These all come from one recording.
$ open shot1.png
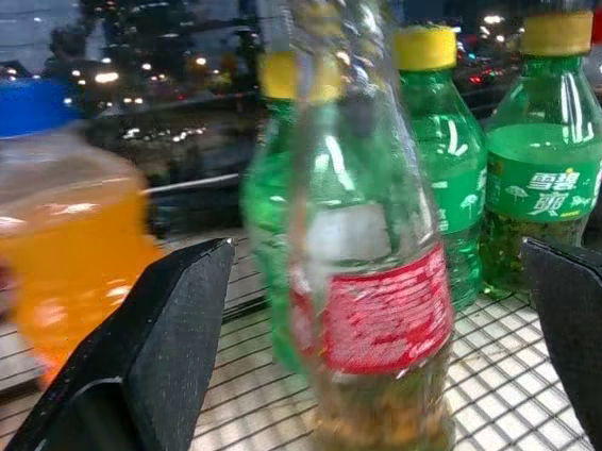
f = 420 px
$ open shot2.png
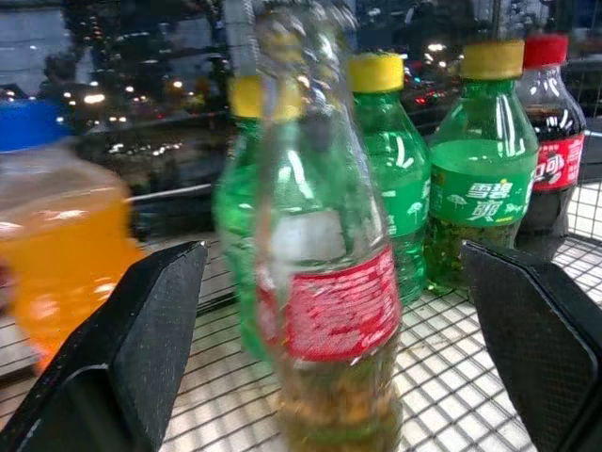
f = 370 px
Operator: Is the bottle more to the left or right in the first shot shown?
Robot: right
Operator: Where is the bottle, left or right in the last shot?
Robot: right
